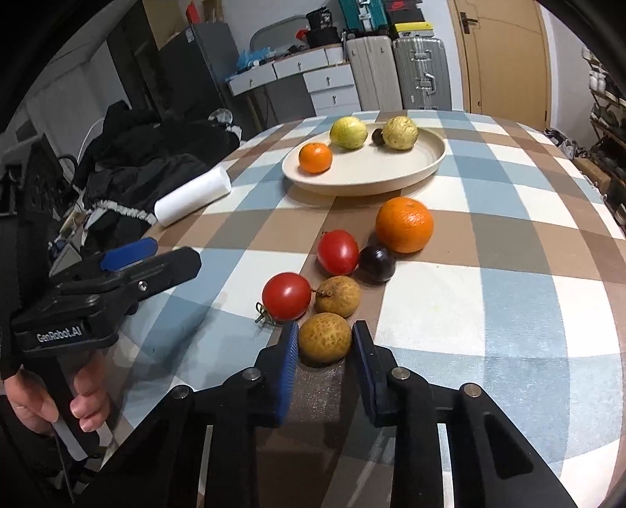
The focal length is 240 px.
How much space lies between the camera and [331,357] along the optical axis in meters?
0.115

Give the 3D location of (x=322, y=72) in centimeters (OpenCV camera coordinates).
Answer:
(-1.6, -137.0, 124.4)

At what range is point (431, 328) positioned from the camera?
12.6cm

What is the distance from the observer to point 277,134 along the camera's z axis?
49.6cm

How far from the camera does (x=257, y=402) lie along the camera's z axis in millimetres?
67

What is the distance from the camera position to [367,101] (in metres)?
1.349

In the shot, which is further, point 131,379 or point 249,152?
point 249,152

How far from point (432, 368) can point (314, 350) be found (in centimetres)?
6.4

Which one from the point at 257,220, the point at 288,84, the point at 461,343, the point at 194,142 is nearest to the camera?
the point at 461,343

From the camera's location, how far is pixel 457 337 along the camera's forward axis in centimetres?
11.8

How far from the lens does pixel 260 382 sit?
74mm

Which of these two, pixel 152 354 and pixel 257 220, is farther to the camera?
pixel 257 220

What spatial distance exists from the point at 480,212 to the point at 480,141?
0.205 m

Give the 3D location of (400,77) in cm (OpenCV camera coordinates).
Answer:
(50.0, -127.4, 114.2)

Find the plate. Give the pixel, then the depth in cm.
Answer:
[367,183], 19.1 cm

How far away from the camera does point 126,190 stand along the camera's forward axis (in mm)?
495

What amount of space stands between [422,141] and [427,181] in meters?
0.091

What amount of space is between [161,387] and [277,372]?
0.438 ft

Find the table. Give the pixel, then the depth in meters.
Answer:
[508, 305], 0.118 meters
